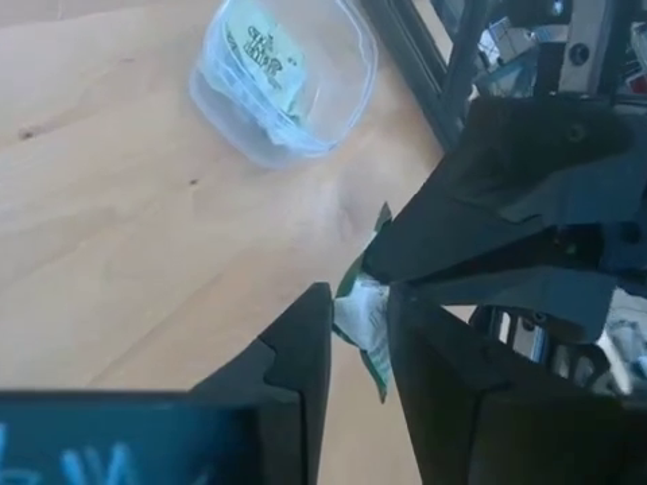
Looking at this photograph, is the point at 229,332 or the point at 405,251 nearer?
the point at 405,251

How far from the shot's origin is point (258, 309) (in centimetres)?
23.2

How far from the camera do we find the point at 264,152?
269 mm

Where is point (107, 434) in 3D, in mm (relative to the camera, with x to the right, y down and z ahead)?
(-17, 15, 34)

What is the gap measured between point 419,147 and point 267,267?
0.240 meters

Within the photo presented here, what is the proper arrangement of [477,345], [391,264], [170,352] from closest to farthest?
[477,345], [391,264], [170,352]

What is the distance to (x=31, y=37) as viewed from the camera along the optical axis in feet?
0.621

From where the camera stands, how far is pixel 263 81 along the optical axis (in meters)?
0.243

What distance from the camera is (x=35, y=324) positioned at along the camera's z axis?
0.159m

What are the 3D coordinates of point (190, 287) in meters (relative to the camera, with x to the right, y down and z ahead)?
(-0.064, 0.022, 0.208)

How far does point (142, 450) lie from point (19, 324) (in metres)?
0.155

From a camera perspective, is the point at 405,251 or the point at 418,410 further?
the point at 405,251

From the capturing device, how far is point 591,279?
13.6 cm

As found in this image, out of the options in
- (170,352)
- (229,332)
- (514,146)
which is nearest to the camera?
(514,146)

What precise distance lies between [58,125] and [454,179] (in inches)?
6.57

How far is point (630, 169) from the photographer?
4.70 inches

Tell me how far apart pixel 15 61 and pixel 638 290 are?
0.257m

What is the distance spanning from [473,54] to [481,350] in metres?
0.405

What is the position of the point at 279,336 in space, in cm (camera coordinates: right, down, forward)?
(-0.8, 1.6, 7.5)

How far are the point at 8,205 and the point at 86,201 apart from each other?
2.9 cm

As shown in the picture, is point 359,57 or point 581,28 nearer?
point 581,28

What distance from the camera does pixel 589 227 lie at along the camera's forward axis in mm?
145

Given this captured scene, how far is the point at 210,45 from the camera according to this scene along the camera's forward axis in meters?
0.214
